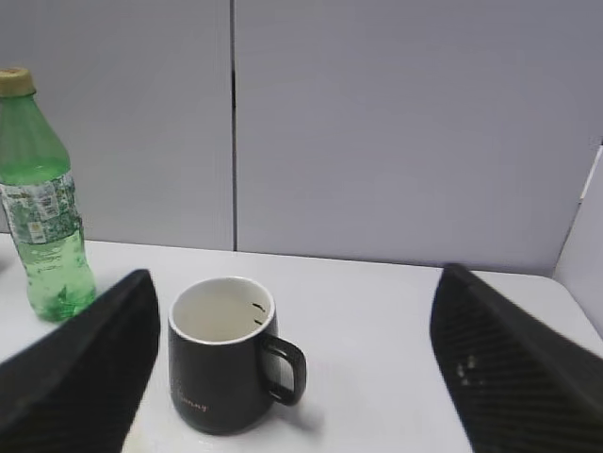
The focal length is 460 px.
Q1. left shift needed to align gripper with the squat black ceramic mug? Yes or no?
A1. yes

Q2. How far ahead of your fingertips is the squat black ceramic mug, counting only the way the gripper faces (inches)? Number only.
A2. 5.8

Q3. Which way, up or down in its own camera frame, should the end effector shift to point directly at the squat black ceramic mug?
A3. down

